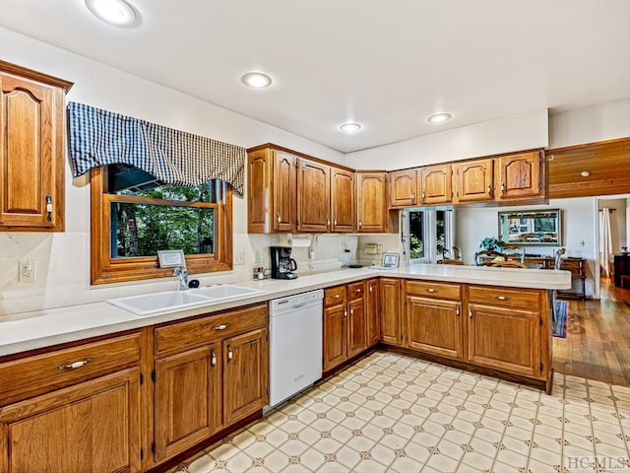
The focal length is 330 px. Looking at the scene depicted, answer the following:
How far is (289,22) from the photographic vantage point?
176 centimetres

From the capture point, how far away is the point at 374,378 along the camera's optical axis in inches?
117

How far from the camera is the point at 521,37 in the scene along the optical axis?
1890 millimetres

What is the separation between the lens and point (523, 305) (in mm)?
2762

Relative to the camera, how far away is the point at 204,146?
2.66 metres

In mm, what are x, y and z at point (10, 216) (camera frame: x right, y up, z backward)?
(-1440, 95, -1558)

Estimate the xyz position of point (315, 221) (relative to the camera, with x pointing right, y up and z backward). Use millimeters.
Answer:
(5, 154, -3326)

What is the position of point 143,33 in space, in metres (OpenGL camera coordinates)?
(-0.96, 1.13, -1.85)

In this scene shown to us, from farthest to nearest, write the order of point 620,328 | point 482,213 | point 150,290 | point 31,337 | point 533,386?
point 482,213 → point 620,328 → point 533,386 → point 150,290 → point 31,337

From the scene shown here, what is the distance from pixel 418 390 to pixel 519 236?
598 cm

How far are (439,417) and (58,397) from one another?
2276mm

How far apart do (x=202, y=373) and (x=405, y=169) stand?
301 cm

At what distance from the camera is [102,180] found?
2150mm

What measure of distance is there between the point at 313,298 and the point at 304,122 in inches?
67.8

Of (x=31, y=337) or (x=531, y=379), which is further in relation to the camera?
(x=531, y=379)

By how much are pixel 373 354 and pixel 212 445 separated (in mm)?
2000

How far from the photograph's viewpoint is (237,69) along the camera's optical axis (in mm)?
2236

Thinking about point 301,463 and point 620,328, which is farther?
point 620,328

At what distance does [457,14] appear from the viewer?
1697 mm

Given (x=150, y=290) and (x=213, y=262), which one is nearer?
(x=150, y=290)

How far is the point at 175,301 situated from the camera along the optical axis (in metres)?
2.37

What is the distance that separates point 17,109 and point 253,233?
1.79m

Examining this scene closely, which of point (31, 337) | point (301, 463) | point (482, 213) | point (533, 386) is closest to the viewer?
point (31, 337)
